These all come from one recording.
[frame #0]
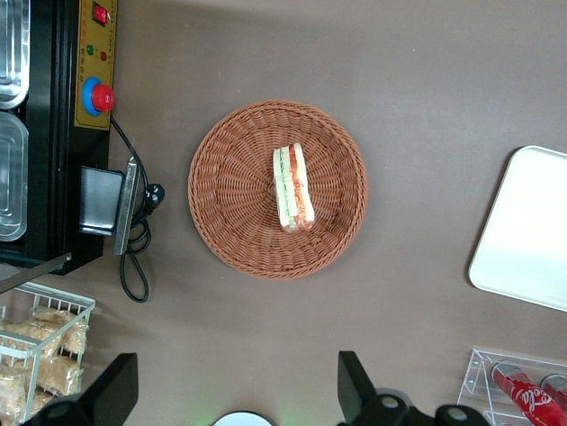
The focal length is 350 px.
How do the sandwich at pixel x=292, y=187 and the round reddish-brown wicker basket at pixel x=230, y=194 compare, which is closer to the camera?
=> The sandwich.
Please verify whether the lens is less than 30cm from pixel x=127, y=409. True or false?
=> True.
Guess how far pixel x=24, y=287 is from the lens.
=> Approximately 65.9cm.
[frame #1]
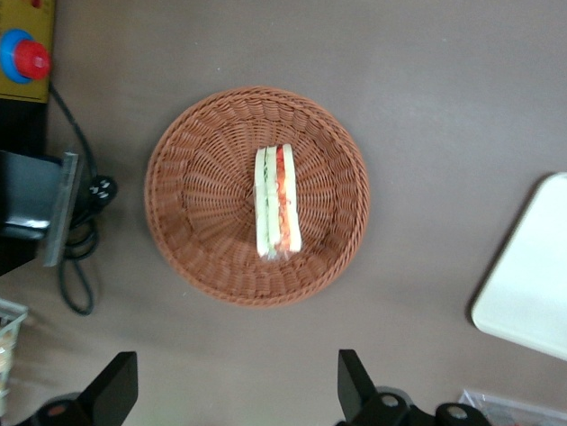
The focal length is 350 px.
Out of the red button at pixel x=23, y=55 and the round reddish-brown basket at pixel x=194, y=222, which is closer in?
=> The red button.
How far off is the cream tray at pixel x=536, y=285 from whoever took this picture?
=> Approximately 53.2cm.
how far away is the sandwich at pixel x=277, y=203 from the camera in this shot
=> Approximately 41.1cm.
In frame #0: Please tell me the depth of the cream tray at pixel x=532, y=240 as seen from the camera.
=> Approximately 61.2cm.
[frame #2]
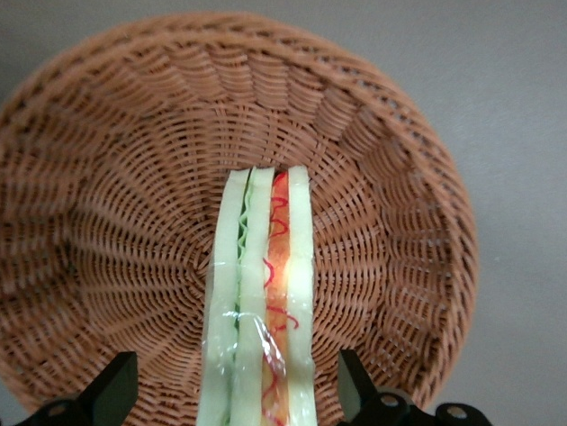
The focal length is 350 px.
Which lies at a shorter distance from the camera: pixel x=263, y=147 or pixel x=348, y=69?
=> Pixel x=348, y=69.
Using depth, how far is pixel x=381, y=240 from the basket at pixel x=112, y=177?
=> Approximately 17.8cm.
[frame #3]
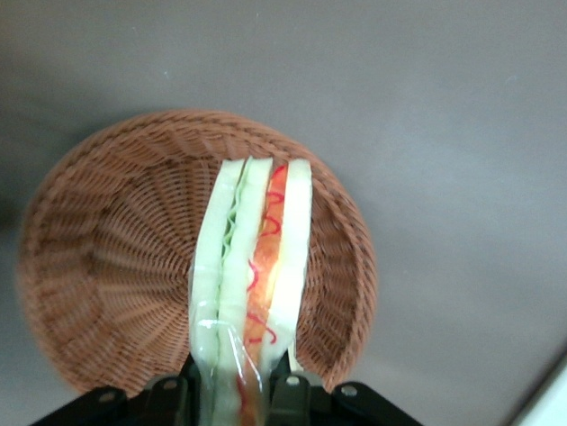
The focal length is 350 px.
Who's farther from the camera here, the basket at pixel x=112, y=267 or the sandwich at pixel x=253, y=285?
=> The basket.
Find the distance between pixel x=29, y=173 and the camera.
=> Approximately 31.5cm.
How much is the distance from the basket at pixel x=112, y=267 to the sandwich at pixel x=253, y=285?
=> Approximately 24.1cm.
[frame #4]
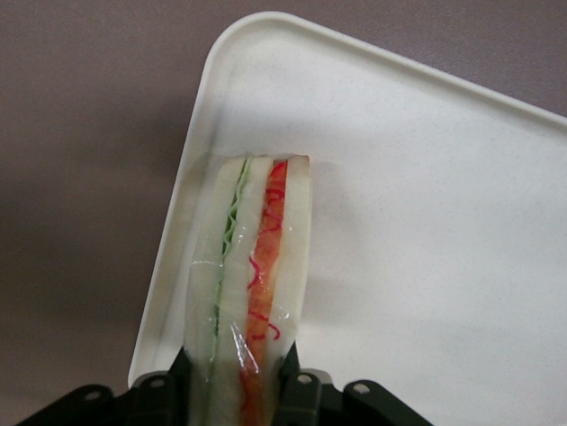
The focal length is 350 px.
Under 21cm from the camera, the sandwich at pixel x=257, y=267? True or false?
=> True.
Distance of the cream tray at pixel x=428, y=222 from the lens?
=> Approximately 19.3cm.
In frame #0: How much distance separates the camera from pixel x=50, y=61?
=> Approximately 44.9cm.
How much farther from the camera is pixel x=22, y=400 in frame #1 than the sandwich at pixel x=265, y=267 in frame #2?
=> 43.0cm.
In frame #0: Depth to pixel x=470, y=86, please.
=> Approximately 57.9cm.
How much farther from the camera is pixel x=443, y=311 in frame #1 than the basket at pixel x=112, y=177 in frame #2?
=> 32.5cm.
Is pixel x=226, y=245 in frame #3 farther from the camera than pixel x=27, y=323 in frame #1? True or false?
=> False.
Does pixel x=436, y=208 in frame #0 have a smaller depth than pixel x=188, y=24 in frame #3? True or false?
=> False.
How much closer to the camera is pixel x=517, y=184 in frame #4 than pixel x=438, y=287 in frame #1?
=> 35.5cm.
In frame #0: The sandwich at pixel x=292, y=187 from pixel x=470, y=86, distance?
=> Approximately 35.0cm.
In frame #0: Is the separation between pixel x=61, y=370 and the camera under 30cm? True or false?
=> False.
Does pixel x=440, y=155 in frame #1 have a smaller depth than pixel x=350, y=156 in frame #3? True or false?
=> False.
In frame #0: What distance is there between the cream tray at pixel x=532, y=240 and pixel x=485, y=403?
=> Approximately 33.1cm.
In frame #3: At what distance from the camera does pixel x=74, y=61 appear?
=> Approximately 29.6cm.
